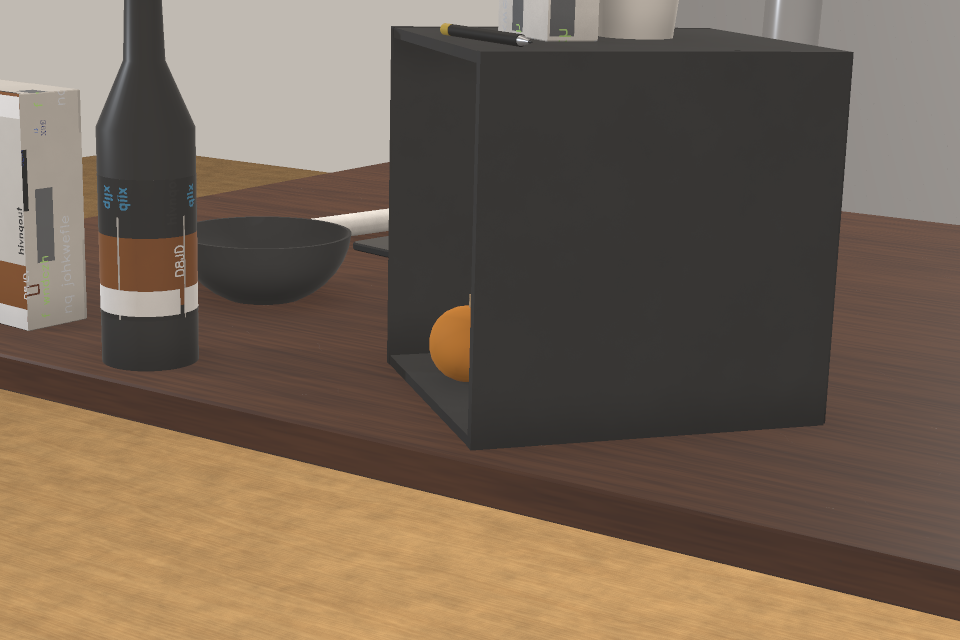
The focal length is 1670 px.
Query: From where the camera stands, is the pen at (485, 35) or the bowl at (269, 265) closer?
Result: the pen
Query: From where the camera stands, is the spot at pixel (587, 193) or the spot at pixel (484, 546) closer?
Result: the spot at pixel (587, 193)
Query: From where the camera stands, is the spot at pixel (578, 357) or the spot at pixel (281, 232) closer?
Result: the spot at pixel (578, 357)
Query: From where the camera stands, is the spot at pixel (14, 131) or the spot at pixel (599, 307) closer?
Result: the spot at pixel (599, 307)
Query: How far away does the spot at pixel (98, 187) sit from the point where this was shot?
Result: 1.28m
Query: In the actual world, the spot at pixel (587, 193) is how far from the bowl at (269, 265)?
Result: 0.45m
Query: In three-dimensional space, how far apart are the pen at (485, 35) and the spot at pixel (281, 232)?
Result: 0.53m
